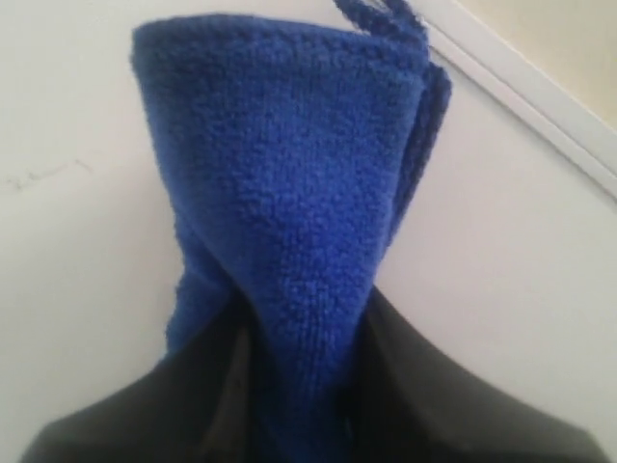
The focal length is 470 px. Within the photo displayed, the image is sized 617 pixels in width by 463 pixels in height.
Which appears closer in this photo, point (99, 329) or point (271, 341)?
point (271, 341)

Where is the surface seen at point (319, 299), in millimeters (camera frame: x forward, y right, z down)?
(93, 3, 18)

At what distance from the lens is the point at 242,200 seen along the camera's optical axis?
0.087 m

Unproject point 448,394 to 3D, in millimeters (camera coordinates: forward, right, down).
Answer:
(69, 21, 27)

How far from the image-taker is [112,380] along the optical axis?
151mm

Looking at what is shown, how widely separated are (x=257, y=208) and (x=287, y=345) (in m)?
0.029

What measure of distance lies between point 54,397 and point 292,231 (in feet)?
0.374

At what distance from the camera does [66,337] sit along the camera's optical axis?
15.3 centimetres

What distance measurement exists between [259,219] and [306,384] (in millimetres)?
37

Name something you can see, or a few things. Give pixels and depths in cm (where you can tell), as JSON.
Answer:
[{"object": "faint thin trace", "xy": [40, 175]}, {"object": "blue cloth", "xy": [288, 192], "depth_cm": 8.7}]

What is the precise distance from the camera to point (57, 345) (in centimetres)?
15.3

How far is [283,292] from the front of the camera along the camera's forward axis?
0.093 metres

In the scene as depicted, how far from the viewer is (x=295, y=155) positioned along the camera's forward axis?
8.6 centimetres

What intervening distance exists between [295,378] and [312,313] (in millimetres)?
15

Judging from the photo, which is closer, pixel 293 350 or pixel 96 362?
pixel 293 350

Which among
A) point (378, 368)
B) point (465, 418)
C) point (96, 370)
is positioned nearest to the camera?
point (465, 418)

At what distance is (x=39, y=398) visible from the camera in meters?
0.152

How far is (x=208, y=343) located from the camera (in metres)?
0.087
